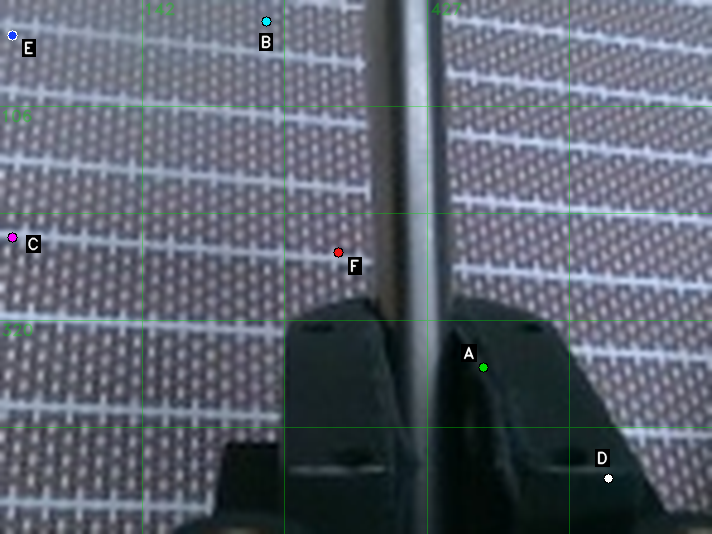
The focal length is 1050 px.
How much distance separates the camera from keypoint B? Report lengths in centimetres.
17.4 cm.
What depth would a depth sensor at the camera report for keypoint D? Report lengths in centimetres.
7.6 cm.
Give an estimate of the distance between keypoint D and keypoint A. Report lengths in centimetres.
1.9 cm.
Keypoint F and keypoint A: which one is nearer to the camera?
Keypoint A.
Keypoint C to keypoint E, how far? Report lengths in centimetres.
3.7 cm.
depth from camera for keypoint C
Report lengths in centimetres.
14.1 cm.
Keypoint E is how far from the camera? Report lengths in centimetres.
15.9 cm.
